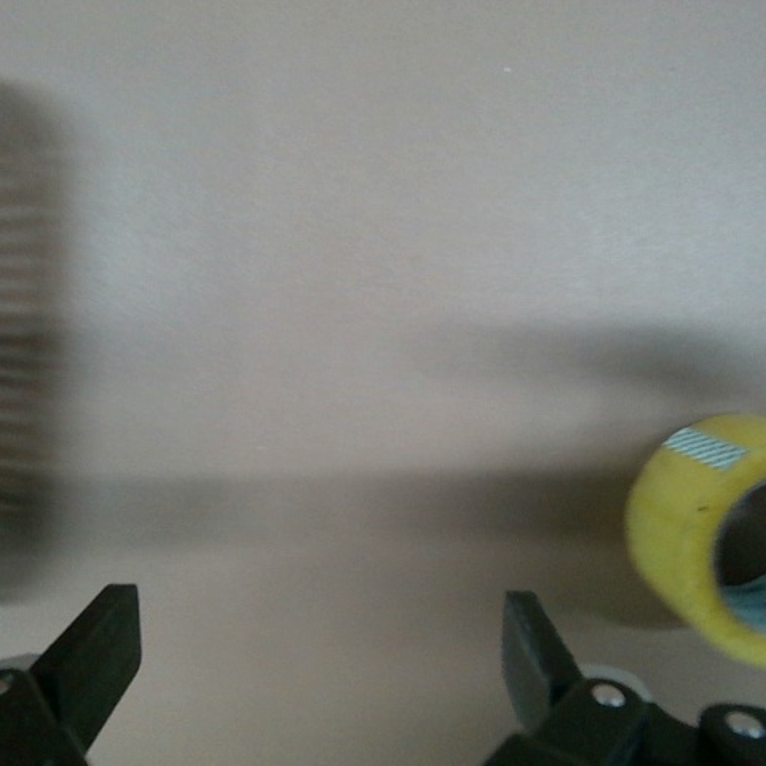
- How much distance separates the camera from the tape at (755, 535)? Report lengths in m.
- approximately 0.318 m
- Does the tape at (755, 535) lie on the left-hand or right-hand side of the gripper?
- right
